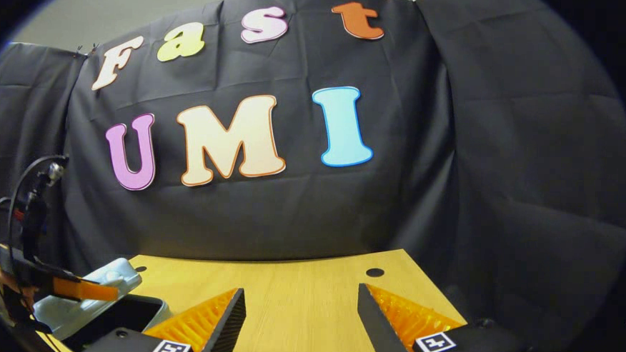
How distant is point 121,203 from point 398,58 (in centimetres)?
130.4

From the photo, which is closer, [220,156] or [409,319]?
[409,319]

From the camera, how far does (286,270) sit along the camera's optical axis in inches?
26.05

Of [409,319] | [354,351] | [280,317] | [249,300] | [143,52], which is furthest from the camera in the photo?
[143,52]

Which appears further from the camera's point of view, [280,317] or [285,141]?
[285,141]

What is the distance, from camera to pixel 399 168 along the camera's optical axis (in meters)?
0.778

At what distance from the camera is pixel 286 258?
759 mm

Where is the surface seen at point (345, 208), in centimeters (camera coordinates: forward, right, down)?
(77.0, 11.3, 12.7)

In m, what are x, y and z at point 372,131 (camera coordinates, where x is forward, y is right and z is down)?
(0.774, 0.211, -0.181)

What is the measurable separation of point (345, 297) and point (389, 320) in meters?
0.489

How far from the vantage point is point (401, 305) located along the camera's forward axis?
10.5 centimetres

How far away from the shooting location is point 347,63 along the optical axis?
77.3 centimetres

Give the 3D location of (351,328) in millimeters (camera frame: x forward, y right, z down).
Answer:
(382, 91, 365)

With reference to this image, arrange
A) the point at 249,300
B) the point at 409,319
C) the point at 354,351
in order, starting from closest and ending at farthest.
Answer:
the point at 409,319
the point at 354,351
the point at 249,300

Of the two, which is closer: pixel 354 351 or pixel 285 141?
pixel 354 351

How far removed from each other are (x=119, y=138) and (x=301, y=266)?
87.6 cm

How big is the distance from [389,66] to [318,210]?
690 millimetres

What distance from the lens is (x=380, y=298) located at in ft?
0.385

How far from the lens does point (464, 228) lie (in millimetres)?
770

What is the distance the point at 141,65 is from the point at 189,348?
44.44 inches

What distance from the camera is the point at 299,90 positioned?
2.492 feet

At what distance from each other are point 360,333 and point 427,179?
66.4cm

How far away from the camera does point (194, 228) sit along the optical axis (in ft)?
2.374
